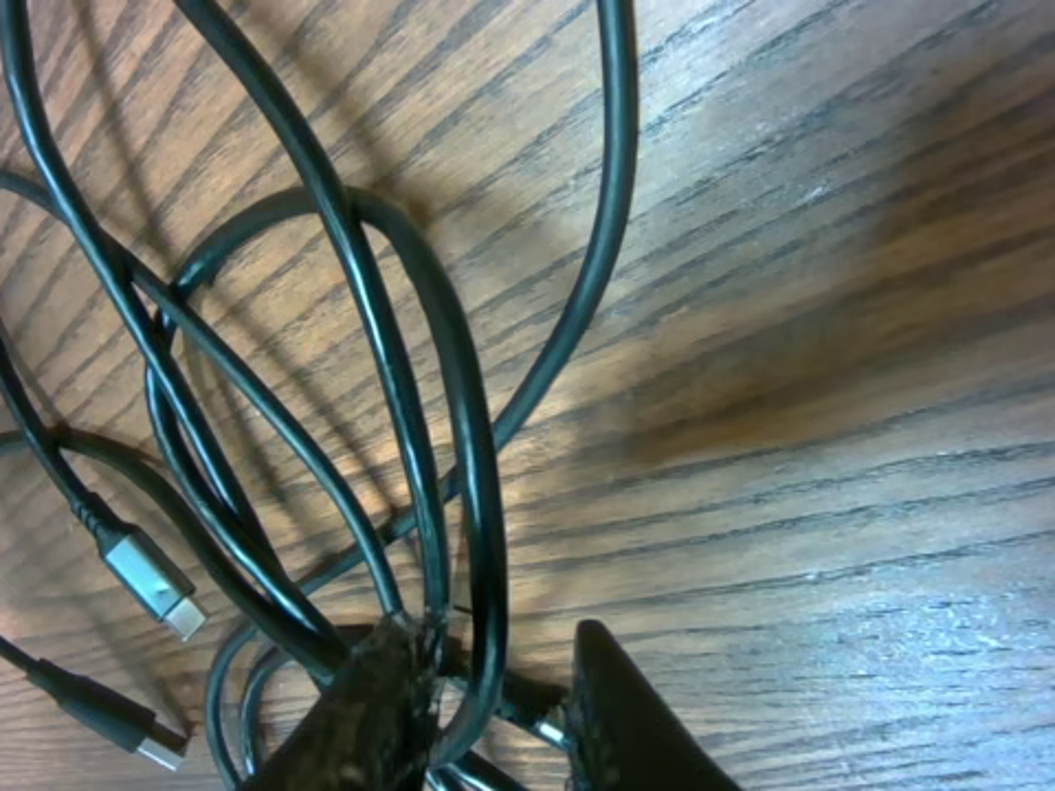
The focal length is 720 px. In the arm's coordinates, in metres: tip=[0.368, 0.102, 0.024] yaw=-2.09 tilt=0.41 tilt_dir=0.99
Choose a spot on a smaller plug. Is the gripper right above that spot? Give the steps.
Smaller plug: at (106, 712)
Going straight down, the gripper lands at: (586, 525)
Offset right in the image: about -0.138 m
Offset up in the image: about -0.097 m
Image right, in the arm's axes = (cos(yaw), sin(yaw)) = (cos(-2.09), sin(-2.09)) = (-0.496, -0.868)
Image up, in the arm's axes = (-sin(yaw), cos(yaw)) = (0.868, -0.496)
Move = offset right * image right + offset up * image up = -0.138 * (-0.496, -0.868) + (-0.097) * (0.868, -0.496) = (-0.016, 0.168) m
New position = tip + move = (0.368, 0.102) + (-0.016, 0.168) = (0.352, 0.270) m
Length of the move = sqrt((-0.016)^2 + 0.168^2) = 0.169 m
Lined up (within 0.02 m)? 0.169 >= 0.02, so no
